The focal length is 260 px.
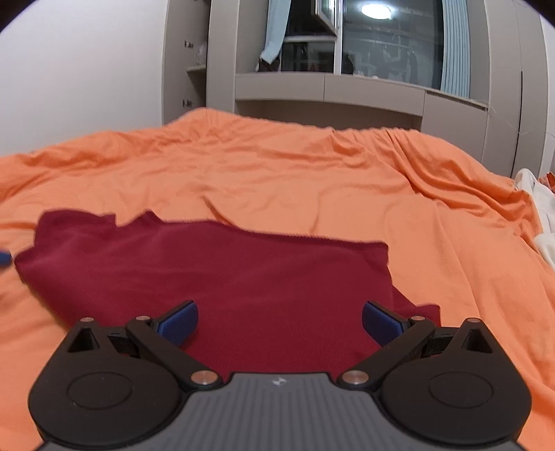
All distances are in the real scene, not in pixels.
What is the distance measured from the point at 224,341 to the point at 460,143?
1.802 m

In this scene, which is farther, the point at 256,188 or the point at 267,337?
the point at 256,188

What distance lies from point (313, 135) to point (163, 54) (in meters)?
1.658

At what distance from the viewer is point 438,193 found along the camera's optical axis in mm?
608

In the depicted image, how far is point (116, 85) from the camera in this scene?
128.7cm

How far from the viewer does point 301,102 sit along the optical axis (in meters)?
1.721

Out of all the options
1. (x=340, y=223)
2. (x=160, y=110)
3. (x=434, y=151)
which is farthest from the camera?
(x=160, y=110)

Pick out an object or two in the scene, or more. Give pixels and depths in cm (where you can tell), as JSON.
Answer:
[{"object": "garment", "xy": [208, 271], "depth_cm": 27.9}, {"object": "dark window", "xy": [382, 52]}, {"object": "sheet", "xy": [312, 173], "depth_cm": 67.5}]

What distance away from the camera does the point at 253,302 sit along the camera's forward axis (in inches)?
9.18

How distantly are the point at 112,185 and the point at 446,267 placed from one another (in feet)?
2.435

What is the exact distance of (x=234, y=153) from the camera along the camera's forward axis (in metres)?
0.924

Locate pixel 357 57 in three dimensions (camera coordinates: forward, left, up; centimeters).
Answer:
(193.8, -74.4, 176.9)

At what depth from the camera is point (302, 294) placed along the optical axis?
0.816 feet

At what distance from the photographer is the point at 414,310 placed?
23.4cm

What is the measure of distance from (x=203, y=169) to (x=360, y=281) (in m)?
0.612

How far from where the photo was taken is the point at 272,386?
50mm

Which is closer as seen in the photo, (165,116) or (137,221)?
(137,221)

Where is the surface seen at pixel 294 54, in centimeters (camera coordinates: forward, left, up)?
(206.4, -14.0, 183.6)
